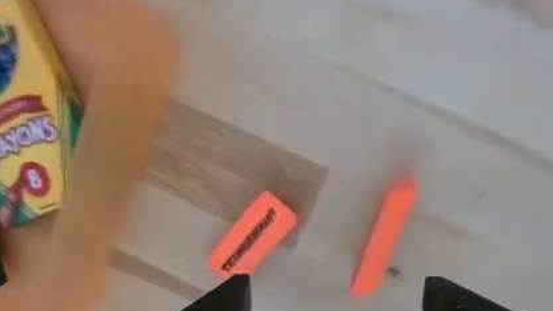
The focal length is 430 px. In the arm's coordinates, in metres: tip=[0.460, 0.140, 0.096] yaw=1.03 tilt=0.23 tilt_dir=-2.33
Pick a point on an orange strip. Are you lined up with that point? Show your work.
Orange strip: at (399, 202)
Where the gripper would land: (368, 194)
Gap right in the picture ≈ 0.014 m
Gap up in the picture ≈ -0.001 m
Picture right, in the arm's axes = (cos(yaw), sin(yaw)) = (cos(1.03), sin(1.03)) = (0.515, 0.857)
Picture up, in the arm's axes = (-sin(yaw), cos(yaw)) = (-0.857, 0.515)
Move = gap right · picture right + gap up · picture up = 0.014 · (0.515, 0.857) + (-0.001) · (-0.857, 0.515) = (0.008, 0.011) m
New position = tip + move = (0.460, 0.140) + (0.008, 0.011) = (0.468, 0.151) m
Distance to move = √(0.008² + 0.011²) = 0.014 m
Lined up (within 0.02 m)? 0.014 < 0.02, so yes
